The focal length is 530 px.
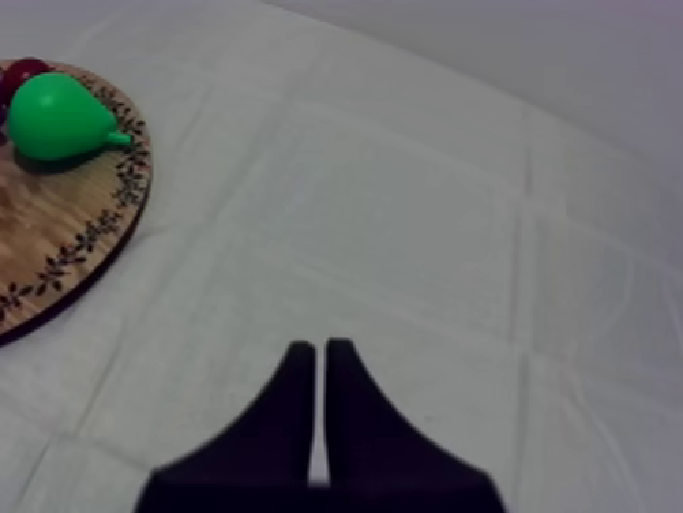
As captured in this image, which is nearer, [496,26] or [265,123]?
[265,123]

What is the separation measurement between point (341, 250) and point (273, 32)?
0.315 meters

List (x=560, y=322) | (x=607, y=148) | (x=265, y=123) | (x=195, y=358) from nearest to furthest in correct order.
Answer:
(x=195, y=358), (x=560, y=322), (x=265, y=123), (x=607, y=148)

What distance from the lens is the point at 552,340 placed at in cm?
36.0

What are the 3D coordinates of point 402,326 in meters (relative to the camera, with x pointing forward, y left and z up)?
(0.337, -0.039, -0.045)

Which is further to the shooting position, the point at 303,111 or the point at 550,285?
the point at 303,111

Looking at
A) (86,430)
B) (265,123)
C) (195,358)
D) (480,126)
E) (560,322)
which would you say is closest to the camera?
(86,430)

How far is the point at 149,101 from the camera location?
1.399ft

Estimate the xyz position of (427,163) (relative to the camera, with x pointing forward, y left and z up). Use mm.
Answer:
(461, -76, 83)

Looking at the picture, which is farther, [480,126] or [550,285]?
[480,126]

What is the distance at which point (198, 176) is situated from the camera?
0.383 meters

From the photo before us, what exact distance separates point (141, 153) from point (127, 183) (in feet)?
0.106

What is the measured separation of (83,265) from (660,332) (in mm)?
447

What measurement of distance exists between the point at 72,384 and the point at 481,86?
531 mm

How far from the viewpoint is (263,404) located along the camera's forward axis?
3.32 inches

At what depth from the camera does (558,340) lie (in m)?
0.361

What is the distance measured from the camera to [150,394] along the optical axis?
0.264 m

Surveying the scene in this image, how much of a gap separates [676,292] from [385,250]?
0.993ft

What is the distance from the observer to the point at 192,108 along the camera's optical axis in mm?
434

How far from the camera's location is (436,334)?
0.339 meters

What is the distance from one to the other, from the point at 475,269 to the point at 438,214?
0.057 m

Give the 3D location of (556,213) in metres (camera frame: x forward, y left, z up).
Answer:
(0.463, -0.200, 0.040)

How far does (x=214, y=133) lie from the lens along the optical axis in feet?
1.375
